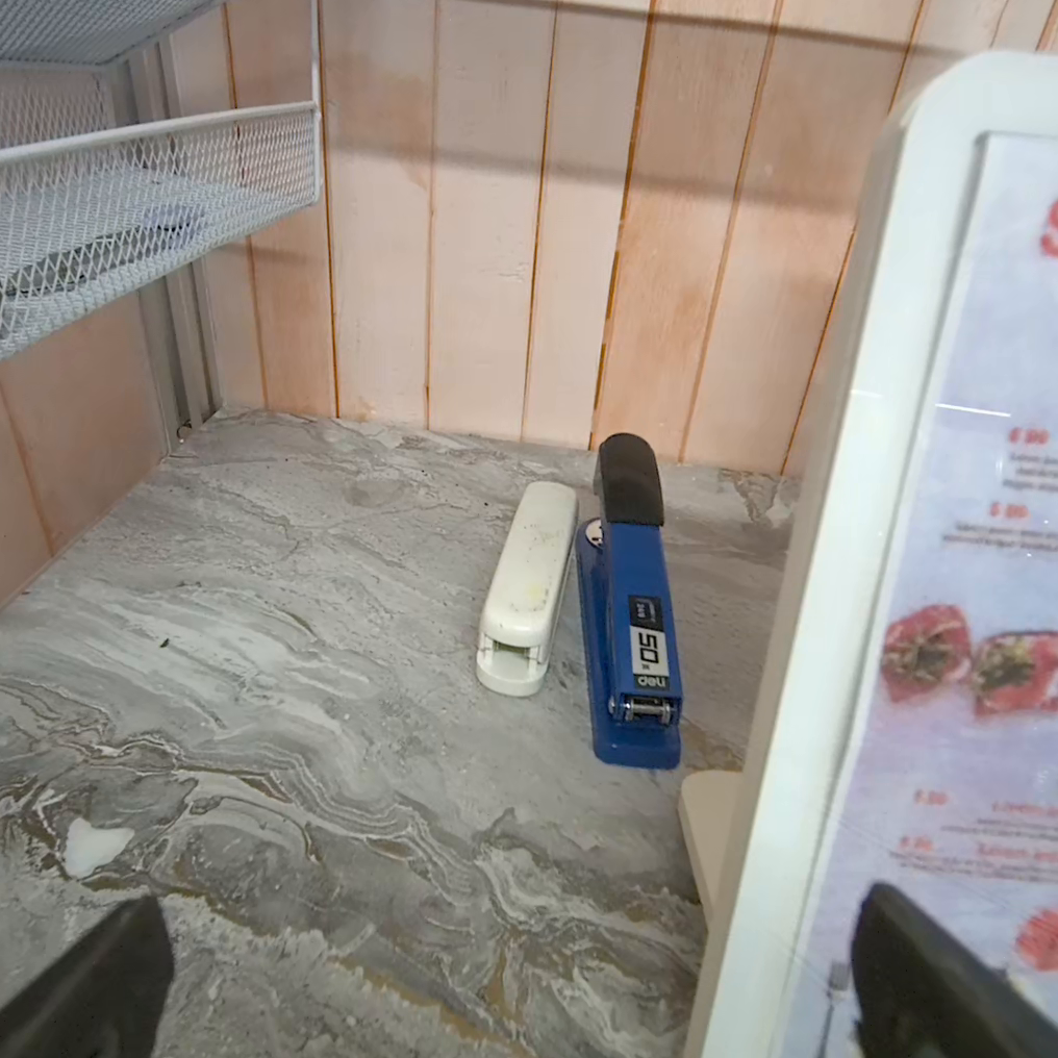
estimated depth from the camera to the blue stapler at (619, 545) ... 29 centimetres
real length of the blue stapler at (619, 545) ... 15 centimetres
